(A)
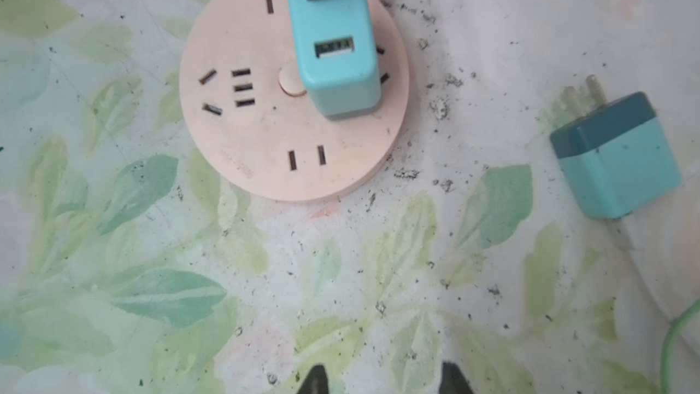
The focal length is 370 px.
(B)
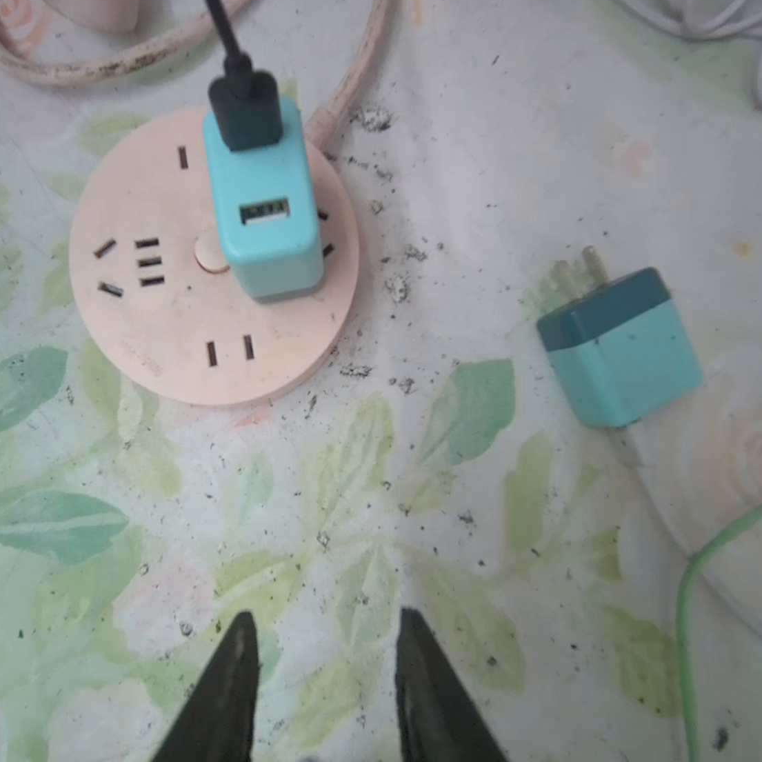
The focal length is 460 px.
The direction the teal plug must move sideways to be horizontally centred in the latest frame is left.
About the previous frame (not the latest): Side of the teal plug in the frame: right.
